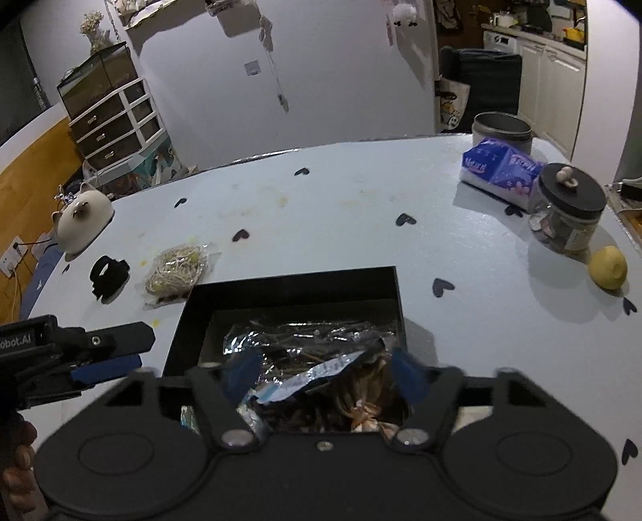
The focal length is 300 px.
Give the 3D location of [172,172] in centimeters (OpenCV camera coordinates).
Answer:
(-69.4, -47.1, 114.3)

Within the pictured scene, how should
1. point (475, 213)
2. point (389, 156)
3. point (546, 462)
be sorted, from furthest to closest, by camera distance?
point (389, 156)
point (475, 213)
point (546, 462)

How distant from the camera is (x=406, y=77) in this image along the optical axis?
0.892m

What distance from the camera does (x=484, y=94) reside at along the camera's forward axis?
91.8 cm

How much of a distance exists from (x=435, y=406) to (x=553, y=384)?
23.5 cm

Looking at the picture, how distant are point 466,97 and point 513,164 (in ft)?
2.930

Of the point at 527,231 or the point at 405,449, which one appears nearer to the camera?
the point at 405,449

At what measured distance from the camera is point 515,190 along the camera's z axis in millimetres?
331

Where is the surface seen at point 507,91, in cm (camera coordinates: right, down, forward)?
(74.7, -78.0, 89.4)

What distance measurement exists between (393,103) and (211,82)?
2.369 ft

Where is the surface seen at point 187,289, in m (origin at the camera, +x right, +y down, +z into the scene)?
(-0.185, 0.015, 0.364)

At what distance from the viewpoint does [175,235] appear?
465mm

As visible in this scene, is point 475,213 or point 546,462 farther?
point 475,213

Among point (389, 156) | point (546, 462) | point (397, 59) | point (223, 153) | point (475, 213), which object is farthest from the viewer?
point (223, 153)

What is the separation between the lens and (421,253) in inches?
13.20

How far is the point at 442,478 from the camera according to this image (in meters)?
0.043

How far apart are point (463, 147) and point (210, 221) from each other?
18.53 inches

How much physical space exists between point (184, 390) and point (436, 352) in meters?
0.231

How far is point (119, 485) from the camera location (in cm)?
3.4

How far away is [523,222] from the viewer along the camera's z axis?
0.334 metres

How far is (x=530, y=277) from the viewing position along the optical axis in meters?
0.280

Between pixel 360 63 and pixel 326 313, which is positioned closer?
pixel 326 313

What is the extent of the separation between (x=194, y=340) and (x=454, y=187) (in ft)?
1.298
